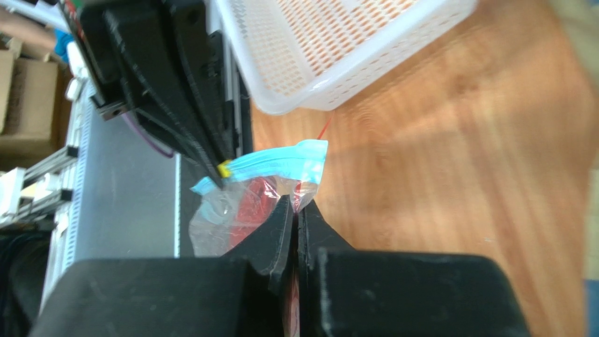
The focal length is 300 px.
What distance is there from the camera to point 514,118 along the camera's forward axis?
273 mm

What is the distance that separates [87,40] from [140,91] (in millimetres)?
45

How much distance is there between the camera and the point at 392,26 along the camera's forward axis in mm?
242

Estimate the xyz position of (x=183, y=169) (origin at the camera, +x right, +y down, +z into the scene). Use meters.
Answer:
(-0.190, 0.003, 0.510)

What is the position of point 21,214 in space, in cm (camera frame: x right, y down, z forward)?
(-73.8, 12.6, 80.5)

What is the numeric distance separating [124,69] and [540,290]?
0.335m

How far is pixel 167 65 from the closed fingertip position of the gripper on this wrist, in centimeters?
10.2

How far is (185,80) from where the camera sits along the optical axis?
17.8cm

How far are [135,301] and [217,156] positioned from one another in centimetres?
17.9

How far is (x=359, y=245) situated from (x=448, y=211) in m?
0.096

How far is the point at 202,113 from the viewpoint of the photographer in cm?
19.0

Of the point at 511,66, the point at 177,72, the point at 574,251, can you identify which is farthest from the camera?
the point at 511,66

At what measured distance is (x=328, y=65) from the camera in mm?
391

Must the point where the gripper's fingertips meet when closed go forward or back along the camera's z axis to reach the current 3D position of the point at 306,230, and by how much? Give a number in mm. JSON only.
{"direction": "back", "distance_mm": 51}

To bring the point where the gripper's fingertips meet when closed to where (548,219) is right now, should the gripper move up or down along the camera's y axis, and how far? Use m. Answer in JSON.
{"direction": "down", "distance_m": 0.025}

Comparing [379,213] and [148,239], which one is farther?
[148,239]

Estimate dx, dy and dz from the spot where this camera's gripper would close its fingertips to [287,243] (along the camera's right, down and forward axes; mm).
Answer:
(-2, 5, -61)

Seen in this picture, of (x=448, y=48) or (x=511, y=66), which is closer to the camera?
(x=511, y=66)

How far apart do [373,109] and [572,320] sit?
250mm

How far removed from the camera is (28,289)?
88.9cm

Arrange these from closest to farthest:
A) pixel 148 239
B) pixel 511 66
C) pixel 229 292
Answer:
pixel 229 292
pixel 511 66
pixel 148 239

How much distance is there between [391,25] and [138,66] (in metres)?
0.192

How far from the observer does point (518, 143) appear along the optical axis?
26.7 cm

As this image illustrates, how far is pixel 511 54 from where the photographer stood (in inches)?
11.25

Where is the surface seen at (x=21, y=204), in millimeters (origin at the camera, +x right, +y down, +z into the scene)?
(-794, 108, 866)

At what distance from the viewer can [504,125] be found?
276 mm
